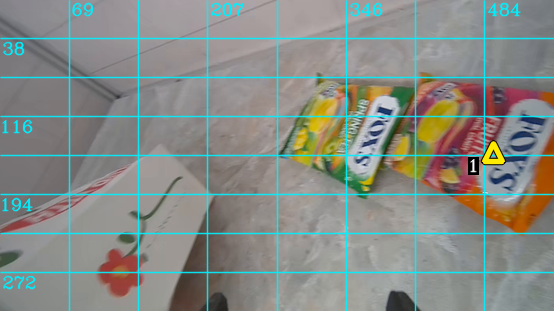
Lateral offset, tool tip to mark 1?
Right by 18.1 centimeters.

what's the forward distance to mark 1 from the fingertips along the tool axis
16.7 centimeters.

